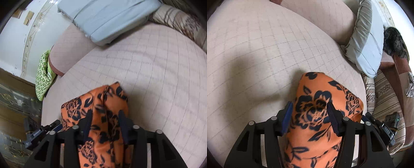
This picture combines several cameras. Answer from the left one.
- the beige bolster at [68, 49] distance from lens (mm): 431
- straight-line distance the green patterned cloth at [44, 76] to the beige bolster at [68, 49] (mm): 372
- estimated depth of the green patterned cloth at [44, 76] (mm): 571
